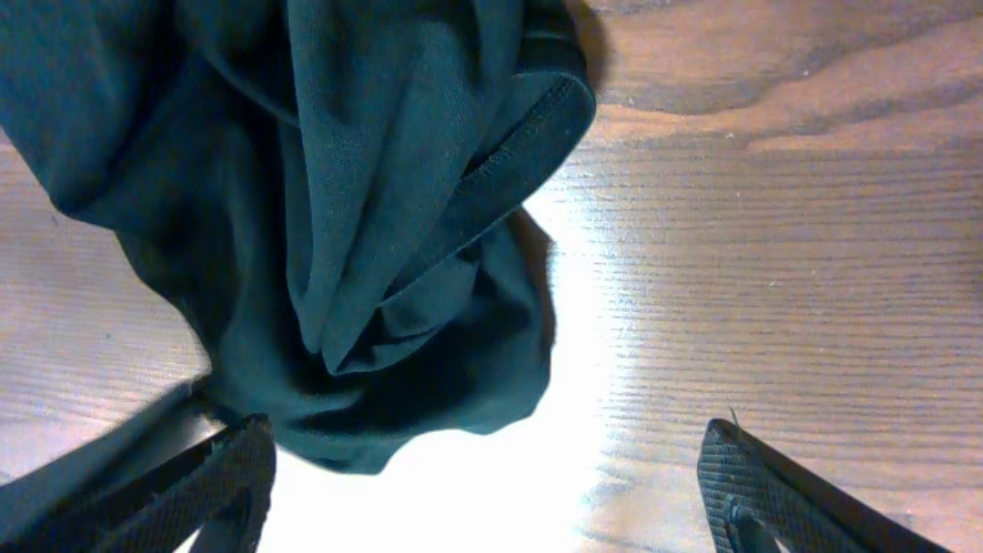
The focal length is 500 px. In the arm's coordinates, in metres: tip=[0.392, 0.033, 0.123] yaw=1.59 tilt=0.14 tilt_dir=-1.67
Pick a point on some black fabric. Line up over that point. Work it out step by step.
Black fabric: at (380, 132)
Where the gripper would land: (532, 231)
Offset right in the picture ≈ -0.045 m
Offset up in the picture ≈ 0.049 m
Picture right, in the arm's axes = (cos(yaw), sin(yaw)) = (cos(1.59), sin(1.59)) = (-0.019, 1.000)
Picture up, in the arm's axes = (-sin(yaw), cos(yaw)) = (-1.000, -0.019)
Move = offset right × picture right + offset up × picture up = -0.045 × (-0.019, 1.000) + 0.049 × (-1.000, -0.019) = (-0.048, -0.046) m
Goal = tip + move = (0.392, 0.033) + (-0.048, -0.046) = (0.344, -0.013) m
Distance to move = √((-0.048)² + (-0.046)²) = 0.066 m
Lined up already (within 0.02 m)? 0.066 ≥ 0.02, so no
